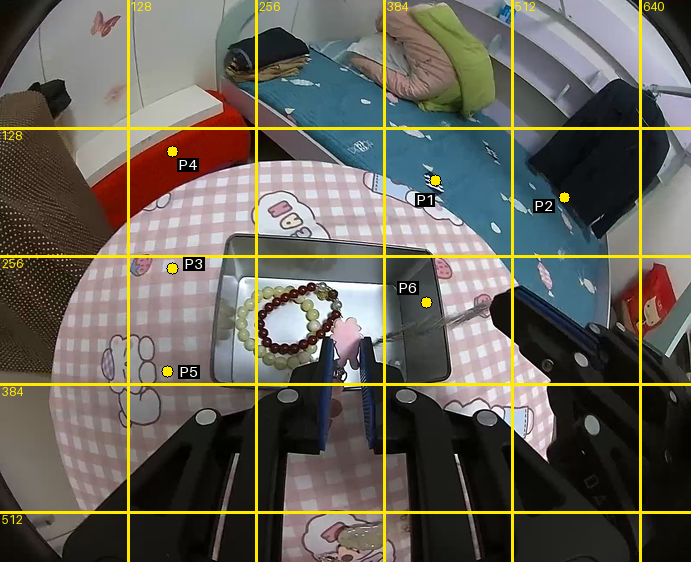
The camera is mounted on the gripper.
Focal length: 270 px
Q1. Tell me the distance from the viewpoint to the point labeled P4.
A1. 727 millimetres

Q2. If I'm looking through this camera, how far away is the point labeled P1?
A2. 775 millimetres

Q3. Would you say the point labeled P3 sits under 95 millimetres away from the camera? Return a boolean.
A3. false

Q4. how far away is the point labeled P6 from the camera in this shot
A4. 191 millimetres

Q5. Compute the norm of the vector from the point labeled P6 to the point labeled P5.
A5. 211 millimetres

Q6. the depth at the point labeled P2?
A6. 1014 millimetres

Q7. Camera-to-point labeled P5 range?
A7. 168 millimetres

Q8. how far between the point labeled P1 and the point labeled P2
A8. 925 millimetres

